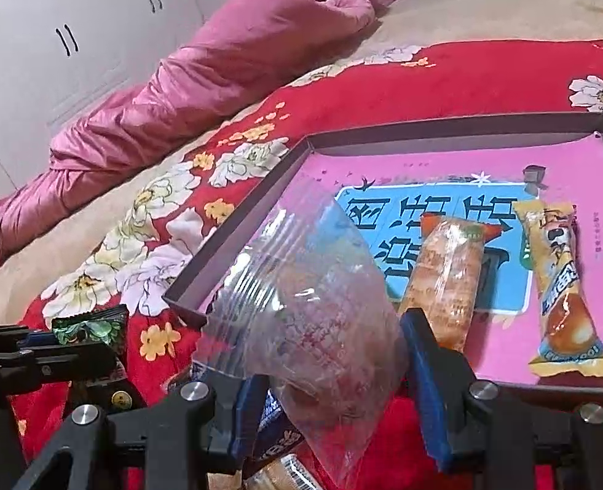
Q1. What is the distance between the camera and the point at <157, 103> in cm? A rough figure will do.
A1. 73 centimetres

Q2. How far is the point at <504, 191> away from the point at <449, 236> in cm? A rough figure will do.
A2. 8 centimetres

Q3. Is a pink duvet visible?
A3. Yes

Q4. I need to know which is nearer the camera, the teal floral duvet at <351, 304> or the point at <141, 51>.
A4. Not found

